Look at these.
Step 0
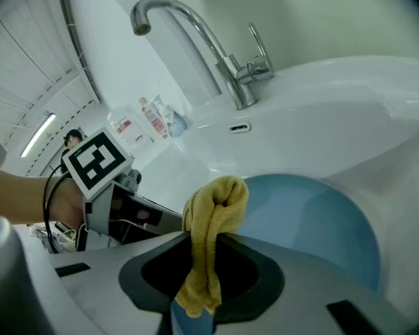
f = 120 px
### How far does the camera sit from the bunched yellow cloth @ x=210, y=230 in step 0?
About 3.4 inches

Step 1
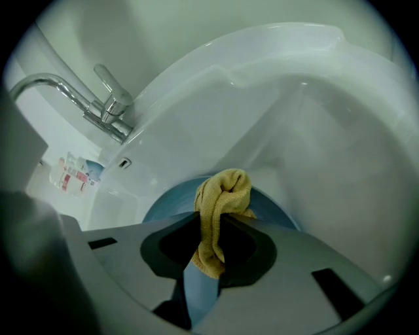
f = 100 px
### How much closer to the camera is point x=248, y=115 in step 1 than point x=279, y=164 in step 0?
4.3 inches

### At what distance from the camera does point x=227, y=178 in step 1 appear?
About 3.9 inches

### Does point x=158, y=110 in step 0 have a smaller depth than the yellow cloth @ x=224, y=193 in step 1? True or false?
False

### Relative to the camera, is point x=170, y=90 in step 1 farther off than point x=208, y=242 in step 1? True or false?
True

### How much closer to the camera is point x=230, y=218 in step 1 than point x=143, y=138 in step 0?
46.4 inches

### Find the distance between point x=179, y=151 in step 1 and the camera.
About 5.1 inches

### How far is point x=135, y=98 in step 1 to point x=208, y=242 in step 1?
About 10.3 inches

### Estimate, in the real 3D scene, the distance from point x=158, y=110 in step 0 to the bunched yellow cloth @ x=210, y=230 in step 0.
About 17.7 inches

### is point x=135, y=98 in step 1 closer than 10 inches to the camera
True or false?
True

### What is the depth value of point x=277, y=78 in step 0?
About 7.2 inches

